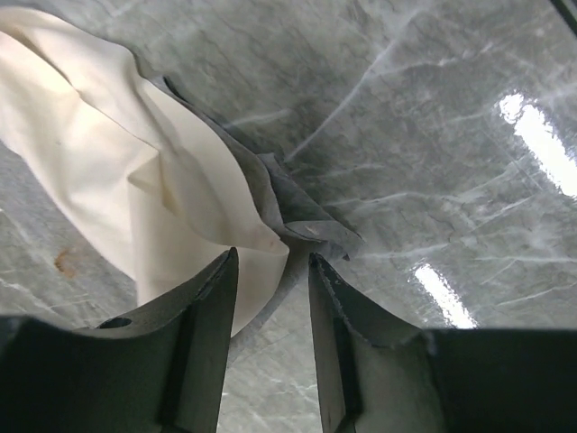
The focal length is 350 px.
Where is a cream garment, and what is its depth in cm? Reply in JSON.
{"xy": [149, 184], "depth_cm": 16.3}
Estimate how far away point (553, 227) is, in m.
0.148
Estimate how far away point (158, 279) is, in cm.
15.1
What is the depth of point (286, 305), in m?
0.199
